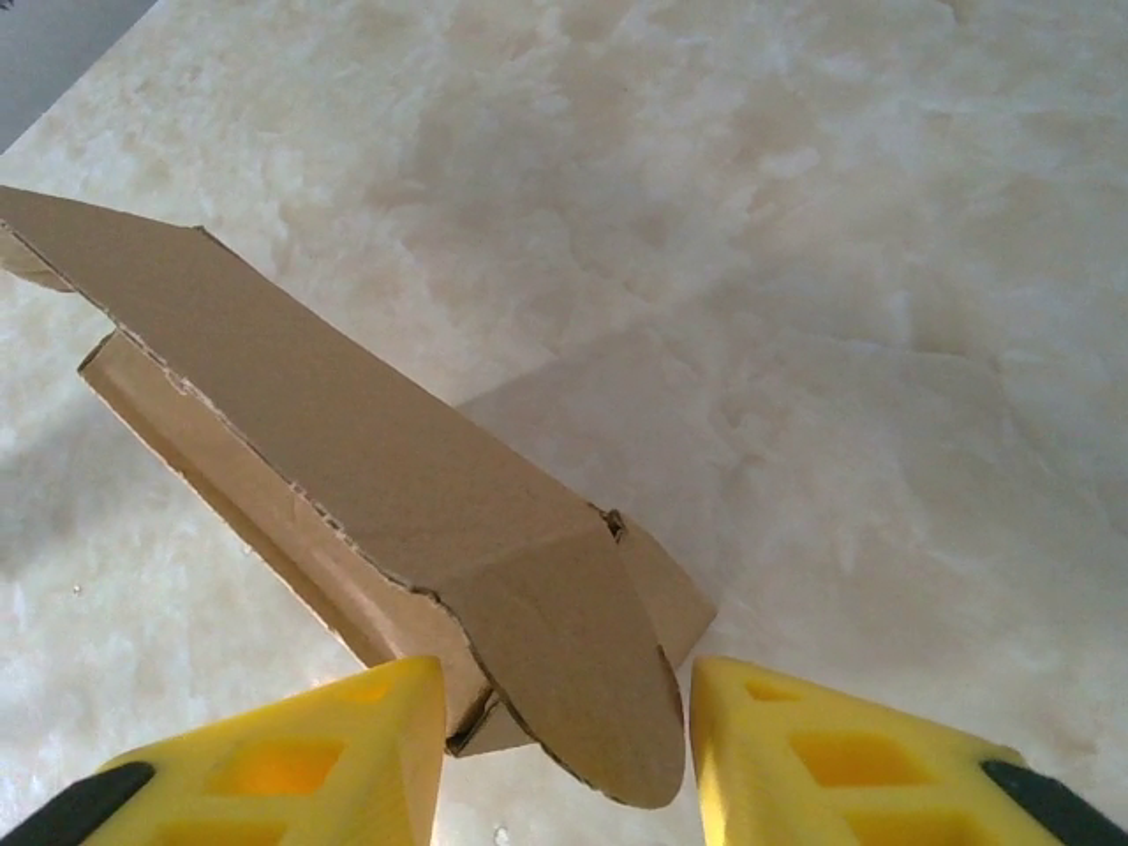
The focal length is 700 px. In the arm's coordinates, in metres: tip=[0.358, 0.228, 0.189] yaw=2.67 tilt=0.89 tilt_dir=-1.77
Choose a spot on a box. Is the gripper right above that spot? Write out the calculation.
Box: at (409, 527)
Spot straight below the gripper: (569, 692)
Error right in the image: about -0.020 m
Error up in the image: about 0.021 m
Image right, in the arm's axes = (cos(yaw), sin(yaw)) = (cos(2.67), sin(2.67)) = (-0.891, 0.454)
Image up, in the arm's axes = (-sin(yaw), cos(yaw)) = (-0.454, -0.891)
Move = error right * image right + error up * image up = -0.020 * (-0.891, 0.454) + 0.021 * (-0.454, -0.891) = (0.008, -0.028) m
New position = tip + move = (0.358, 0.228) + (0.008, -0.028) = (0.366, 0.200) m
Length of the move = sqrt(0.008^2 + (-0.028)^2) = 0.029 m
Lined up (within 0.02 m)? 0.029 >= 0.02, so no
